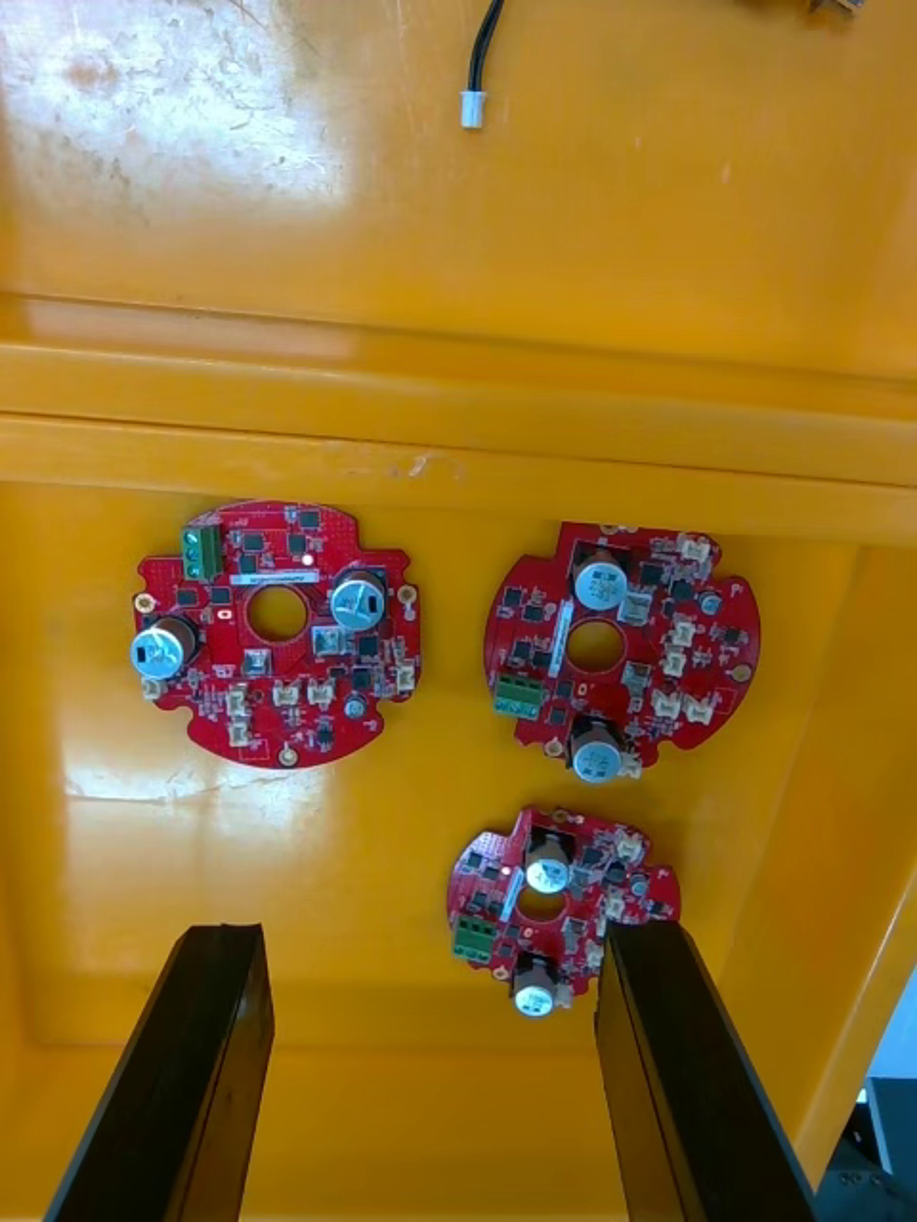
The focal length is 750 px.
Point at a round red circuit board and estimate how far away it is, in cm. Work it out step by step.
Pixel: (325, 690)
Edge pixels: (138, 635), (419, 635)
Span in pixels = 419 - 138 = 281 px
Real span: about 8.7 cm
Depth = focal length * real span / span in pixels = 750 * 8.7 / 281 = 23.2 cm
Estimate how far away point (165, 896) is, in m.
0.297
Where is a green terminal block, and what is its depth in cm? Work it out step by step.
Pixel: (201, 554)
Edge pixels: (199, 527), (203, 580)
Span in pixels = sqrt((203 - 199)^2 + (580 - 527)^2) = 53 px
Real span: about 1.7 cm
Depth = focal length * real span / span in pixels = 750 * 1.7 / 53 = 24.1 cm
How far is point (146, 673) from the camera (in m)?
0.229
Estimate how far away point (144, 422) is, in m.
0.162
